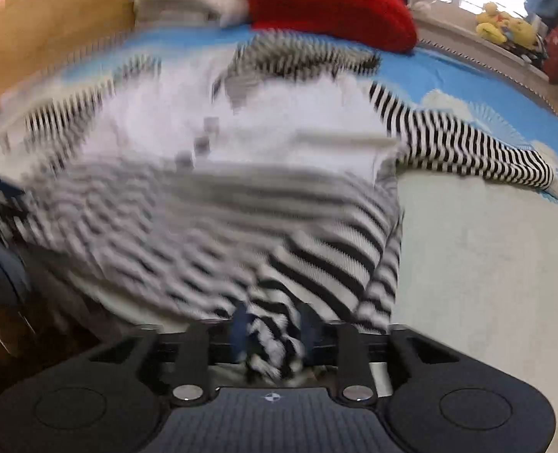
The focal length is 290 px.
**Question:** The surface at (468, 185) is how far from the camera?
a. 348 mm
b. 160 mm
**Answer:** a. 348 mm

**Question:** The surface at (222, 33) is how far from the camera?
a. 1756 mm
b. 884 mm
**Answer:** b. 884 mm

**Question:** The red cushion at (334, 10) is how far from the camera?
a. 337 mm
b. 736 mm
c. 1609 mm
**Answer:** b. 736 mm

**Question:** The surface at (346, 368) is how far from the camera?
a. 41 mm
b. 104 mm
c. 66 mm
**Answer:** c. 66 mm

**Question:** The pale green cover at (488, 291) is how far from the camera?
a. 867 mm
b. 451 mm
c. 235 mm
**Answer:** c. 235 mm

**Question:** The surface at (367, 117) is how far from the camera?
a. 83 mm
b. 38 mm
c. 398 mm
d. 182 mm
**Answer:** c. 398 mm

**Question:** Distance from camera to the surface at (193, 343): does it exceed 30 mm?
a. No
b. Yes
**Answer:** b. Yes

